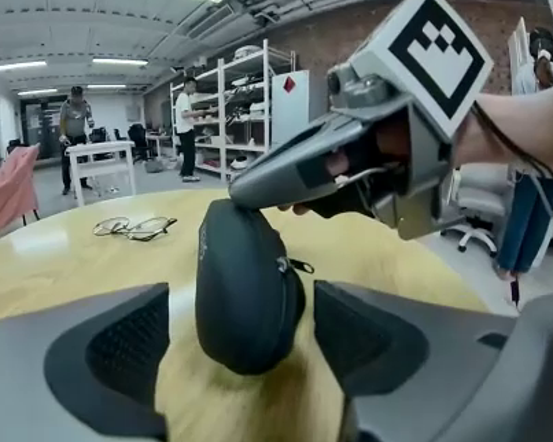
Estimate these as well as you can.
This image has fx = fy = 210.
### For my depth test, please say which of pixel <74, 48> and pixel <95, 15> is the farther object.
pixel <74, 48>

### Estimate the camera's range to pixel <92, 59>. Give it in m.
2.37

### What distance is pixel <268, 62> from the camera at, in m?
2.32

